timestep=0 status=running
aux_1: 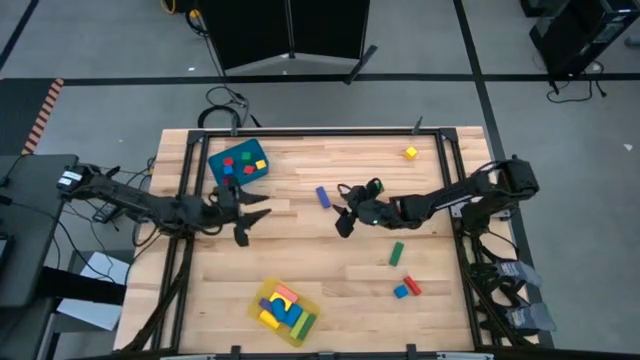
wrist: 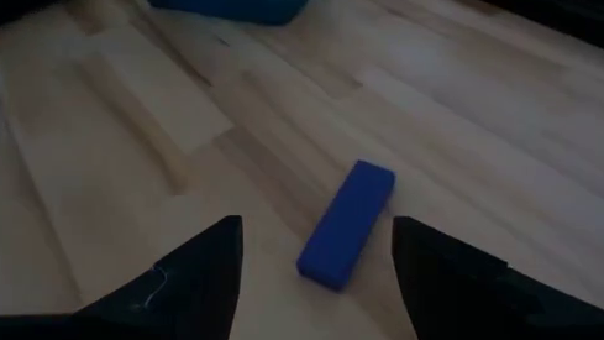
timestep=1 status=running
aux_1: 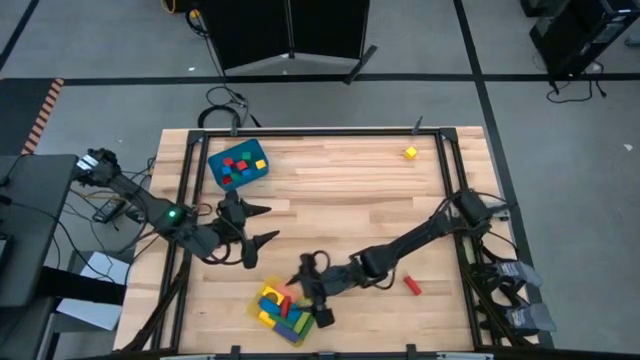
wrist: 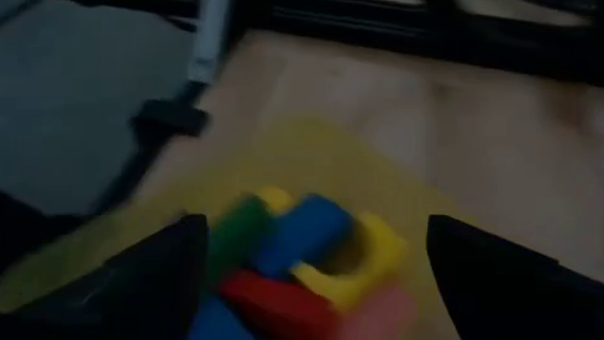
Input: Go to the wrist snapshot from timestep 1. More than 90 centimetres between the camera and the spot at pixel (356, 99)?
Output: No.
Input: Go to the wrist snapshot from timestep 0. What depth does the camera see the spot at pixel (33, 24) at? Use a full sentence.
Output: The range from the camera to the spot at pixel (33, 24) is 40 centimetres.
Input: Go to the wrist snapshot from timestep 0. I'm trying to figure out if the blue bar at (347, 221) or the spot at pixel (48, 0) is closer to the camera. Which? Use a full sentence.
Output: Between the blue bar at (347, 221) and the spot at pixel (48, 0), the lens is nearest to the blue bar at (347, 221).
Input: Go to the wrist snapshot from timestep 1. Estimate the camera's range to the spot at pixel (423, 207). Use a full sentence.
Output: The picture puts the spot at pixel (423, 207) at a depth of 28 centimetres.
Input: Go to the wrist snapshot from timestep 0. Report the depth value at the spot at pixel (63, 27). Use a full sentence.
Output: In camera coordinates, the spot at pixel (63, 27) has a depth of 39 centimetres.
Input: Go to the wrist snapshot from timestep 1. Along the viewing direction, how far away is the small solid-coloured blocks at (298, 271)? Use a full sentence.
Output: Seen from the camera, the small solid-coloured blocks at (298, 271) lie at a depth of 20 centimetres.
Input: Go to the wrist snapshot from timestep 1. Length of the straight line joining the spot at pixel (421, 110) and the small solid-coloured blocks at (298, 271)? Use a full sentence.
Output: The distance of the spot at pixel (421, 110) from the small solid-coloured blocks at (298, 271) is about 21 centimetres.
